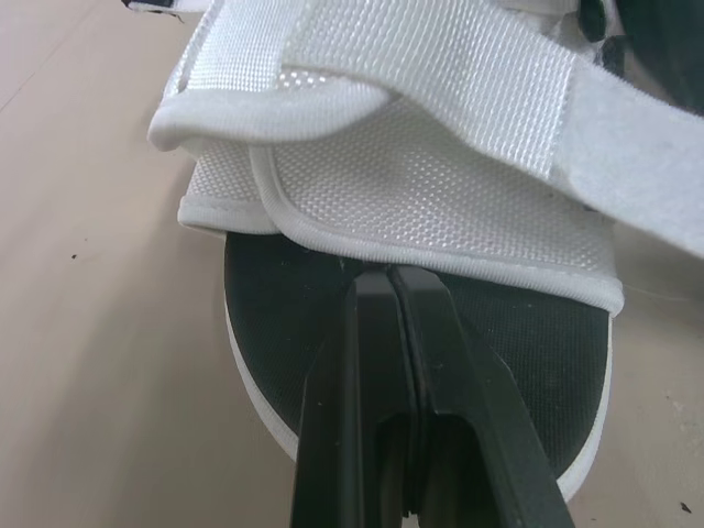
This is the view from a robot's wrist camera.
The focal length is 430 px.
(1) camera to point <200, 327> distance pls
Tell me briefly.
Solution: Estimated at 12.4cm.
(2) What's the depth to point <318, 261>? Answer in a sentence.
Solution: The depth is 10.5cm.
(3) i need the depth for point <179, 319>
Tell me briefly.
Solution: Close to 12.7cm.
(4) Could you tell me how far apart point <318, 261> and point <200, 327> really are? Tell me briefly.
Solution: Approximately 4.5cm.
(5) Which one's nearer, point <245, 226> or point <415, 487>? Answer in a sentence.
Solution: Point <415, 487> is closer to the camera.
